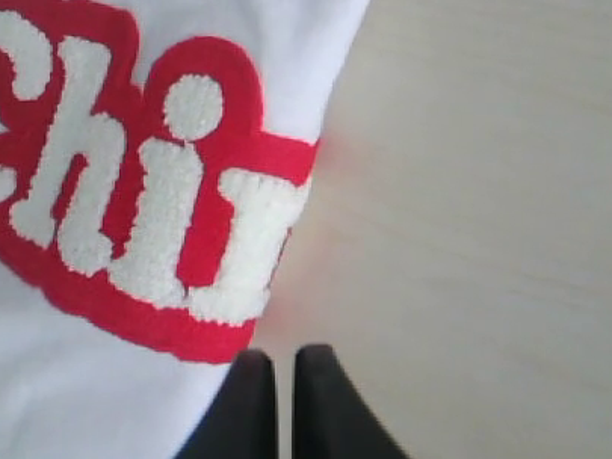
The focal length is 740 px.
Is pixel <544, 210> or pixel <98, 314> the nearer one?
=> Pixel <544, 210>
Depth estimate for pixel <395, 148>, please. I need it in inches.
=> 8.3 inches
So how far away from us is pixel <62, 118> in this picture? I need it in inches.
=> 9.7 inches
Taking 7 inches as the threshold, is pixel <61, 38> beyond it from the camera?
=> Yes
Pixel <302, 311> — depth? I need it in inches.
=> 9.0 inches
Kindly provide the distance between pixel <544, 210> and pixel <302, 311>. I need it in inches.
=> 3.0 inches
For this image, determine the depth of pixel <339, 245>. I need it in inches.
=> 8.7 inches
